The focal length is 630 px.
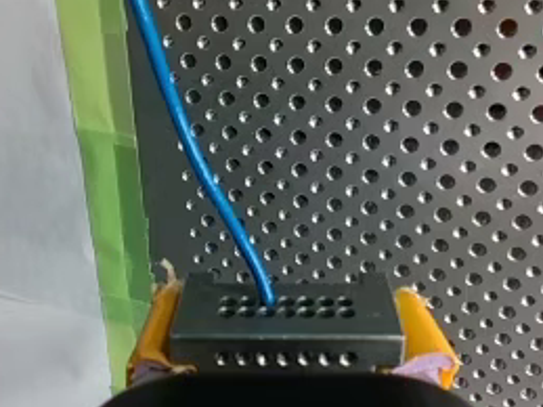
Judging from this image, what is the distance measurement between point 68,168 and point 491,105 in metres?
0.26

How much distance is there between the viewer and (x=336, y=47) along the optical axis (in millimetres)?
318

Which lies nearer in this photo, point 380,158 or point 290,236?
point 380,158

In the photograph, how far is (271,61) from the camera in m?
0.33

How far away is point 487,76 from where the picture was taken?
11.95 inches

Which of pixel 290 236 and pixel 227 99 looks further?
pixel 290 236

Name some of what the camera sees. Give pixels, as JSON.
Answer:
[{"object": "connector", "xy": [286, 340]}]

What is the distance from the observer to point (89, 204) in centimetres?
41.5

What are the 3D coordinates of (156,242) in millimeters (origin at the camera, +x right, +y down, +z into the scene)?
(-76, 25, 413)

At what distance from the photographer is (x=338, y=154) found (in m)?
0.35

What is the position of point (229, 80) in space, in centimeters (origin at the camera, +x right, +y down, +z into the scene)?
(-2.3, -6.6, 34.2)

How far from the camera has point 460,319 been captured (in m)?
0.38

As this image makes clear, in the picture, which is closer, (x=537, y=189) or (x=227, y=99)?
(x=537, y=189)

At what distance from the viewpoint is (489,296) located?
365 mm

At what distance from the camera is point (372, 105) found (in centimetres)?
33.1

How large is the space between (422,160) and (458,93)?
4.0 centimetres

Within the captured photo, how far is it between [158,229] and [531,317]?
0.762 feet

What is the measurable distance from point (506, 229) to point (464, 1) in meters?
0.12
